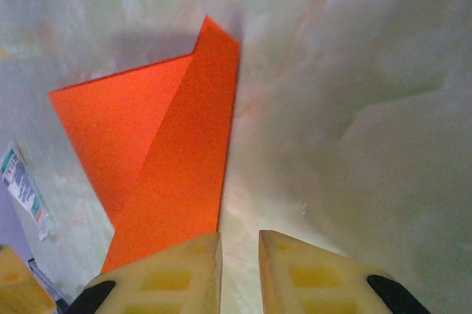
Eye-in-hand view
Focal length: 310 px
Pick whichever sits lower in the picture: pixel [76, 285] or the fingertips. pixel [76, 285]
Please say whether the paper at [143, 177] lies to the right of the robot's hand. no
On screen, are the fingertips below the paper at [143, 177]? yes
